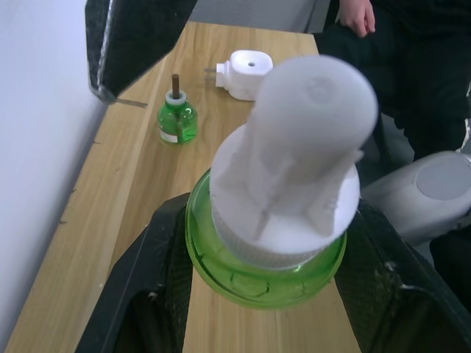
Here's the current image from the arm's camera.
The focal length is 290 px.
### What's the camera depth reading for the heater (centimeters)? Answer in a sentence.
It's 34.6 centimeters away.

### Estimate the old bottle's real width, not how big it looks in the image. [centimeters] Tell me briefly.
roughly 3.6 centimeters

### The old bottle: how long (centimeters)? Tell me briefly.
About 7.3 centimeters, I think.

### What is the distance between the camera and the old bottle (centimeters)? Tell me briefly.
Maybe 30.2 centimeters.

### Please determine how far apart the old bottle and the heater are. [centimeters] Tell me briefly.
Looks like 10.8 centimeters.

